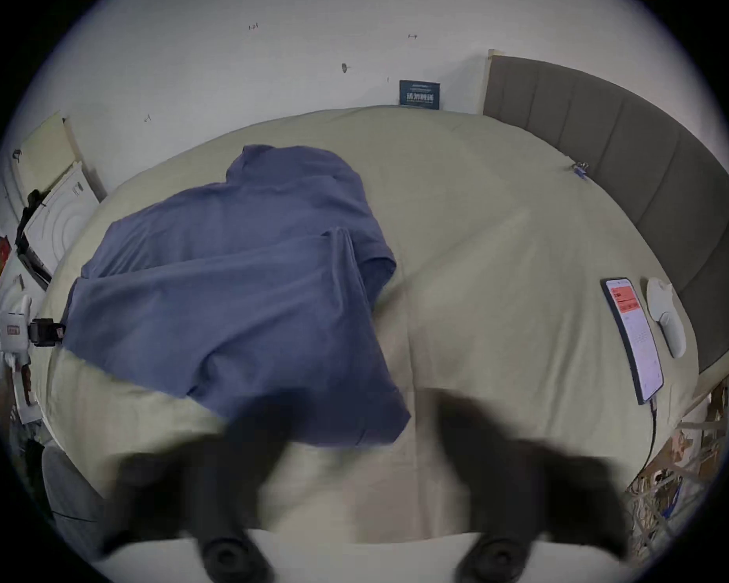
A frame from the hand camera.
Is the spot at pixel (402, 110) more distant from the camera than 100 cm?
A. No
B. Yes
A
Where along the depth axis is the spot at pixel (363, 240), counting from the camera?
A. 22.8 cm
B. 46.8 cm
A
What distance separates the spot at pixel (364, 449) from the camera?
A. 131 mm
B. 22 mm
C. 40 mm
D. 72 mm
A
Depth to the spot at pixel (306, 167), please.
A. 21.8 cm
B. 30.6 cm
B
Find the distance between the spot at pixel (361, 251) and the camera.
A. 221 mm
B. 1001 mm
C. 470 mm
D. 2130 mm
A
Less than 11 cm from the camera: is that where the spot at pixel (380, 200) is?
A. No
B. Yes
A
